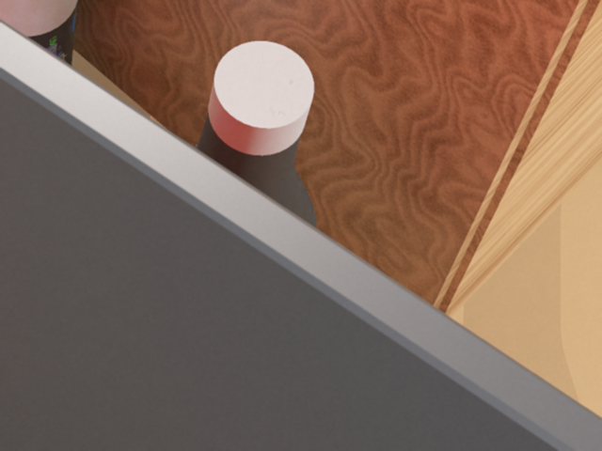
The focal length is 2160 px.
The distance between the lens and the surface at (447, 308) is 33 inches.
The distance from the camera to the surface at (134, 96) is 35 inches.
Measured from the camera, the surface at (535, 226) is 35 inches away.
